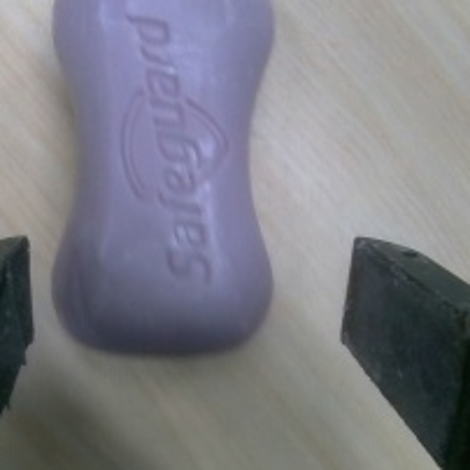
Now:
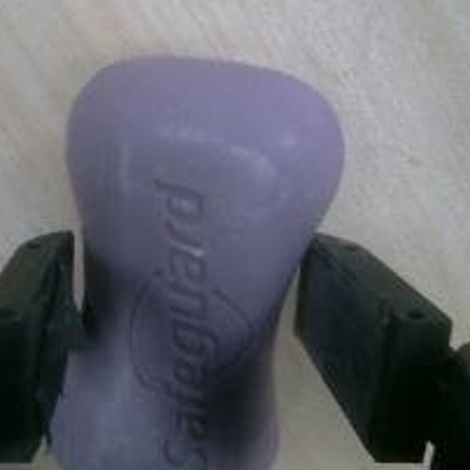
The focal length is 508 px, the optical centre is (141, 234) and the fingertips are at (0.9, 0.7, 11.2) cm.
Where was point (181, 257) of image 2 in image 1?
[157, 76]
